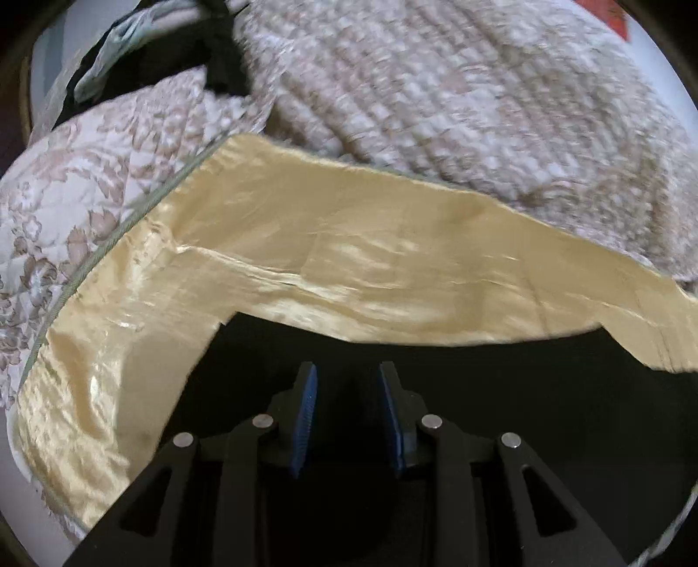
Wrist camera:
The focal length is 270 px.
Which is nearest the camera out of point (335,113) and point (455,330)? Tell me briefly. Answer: Point (455,330) is the nearer one.
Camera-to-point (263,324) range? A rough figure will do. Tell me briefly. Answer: Maybe 7 inches.
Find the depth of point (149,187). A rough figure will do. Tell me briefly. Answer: It's roughly 8 inches from the lens.
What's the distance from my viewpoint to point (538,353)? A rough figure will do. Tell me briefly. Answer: Approximately 6 inches.
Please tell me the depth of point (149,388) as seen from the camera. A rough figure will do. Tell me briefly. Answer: I'd estimate 5 inches.
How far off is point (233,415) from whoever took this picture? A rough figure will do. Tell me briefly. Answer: Roughly 5 inches.
